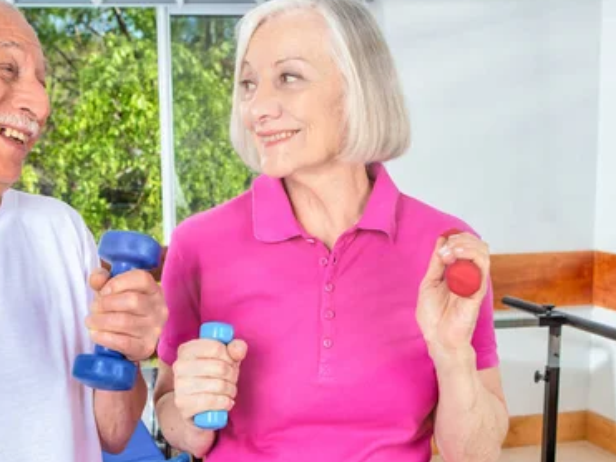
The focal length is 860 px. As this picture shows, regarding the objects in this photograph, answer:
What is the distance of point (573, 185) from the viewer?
4.33 meters

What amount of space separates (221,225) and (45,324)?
1.07 ft

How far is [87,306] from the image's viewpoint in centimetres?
121

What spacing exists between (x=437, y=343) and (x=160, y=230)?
9.74 ft

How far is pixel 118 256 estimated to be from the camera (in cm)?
108

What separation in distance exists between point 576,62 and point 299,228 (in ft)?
10.9

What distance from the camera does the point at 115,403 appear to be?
1.23 metres

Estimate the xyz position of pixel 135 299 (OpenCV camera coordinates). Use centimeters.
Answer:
(-22, 9, 107)

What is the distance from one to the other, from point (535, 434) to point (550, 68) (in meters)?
1.82

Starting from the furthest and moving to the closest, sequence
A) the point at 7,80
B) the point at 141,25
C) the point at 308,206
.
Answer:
the point at 141,25, the point at 308,206, the point at 7,80

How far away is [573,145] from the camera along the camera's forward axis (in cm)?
431

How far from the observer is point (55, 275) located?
1194 millimetres

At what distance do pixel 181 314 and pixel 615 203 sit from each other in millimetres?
3411

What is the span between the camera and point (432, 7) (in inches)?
155

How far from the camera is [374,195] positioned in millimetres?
1381

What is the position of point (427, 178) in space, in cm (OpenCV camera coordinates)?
(56, -24, 402)

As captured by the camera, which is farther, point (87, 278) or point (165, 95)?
point (165, 95)

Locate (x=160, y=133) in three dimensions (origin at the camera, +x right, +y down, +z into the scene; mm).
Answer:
(-678, -446, 3928)

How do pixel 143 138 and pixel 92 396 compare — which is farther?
pixel 143 138

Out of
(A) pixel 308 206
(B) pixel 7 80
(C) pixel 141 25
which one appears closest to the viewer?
(B) pixel 7 80

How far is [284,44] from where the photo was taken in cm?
129

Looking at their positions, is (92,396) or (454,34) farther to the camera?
(454,34)

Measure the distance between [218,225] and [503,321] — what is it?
161 centimetres
